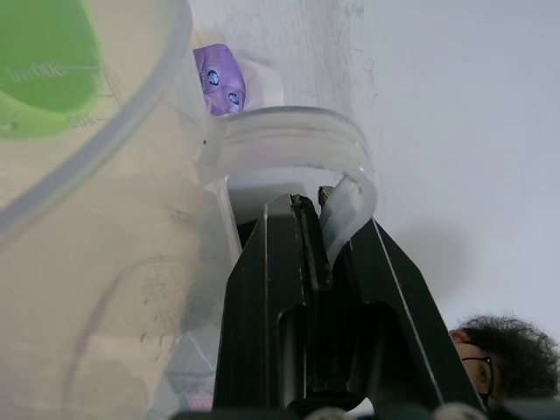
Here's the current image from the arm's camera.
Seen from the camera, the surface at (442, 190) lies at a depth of 821 mm.
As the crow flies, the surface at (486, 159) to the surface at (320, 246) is 868 mm.
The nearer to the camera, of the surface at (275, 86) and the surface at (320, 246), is the surface at (320, 246).
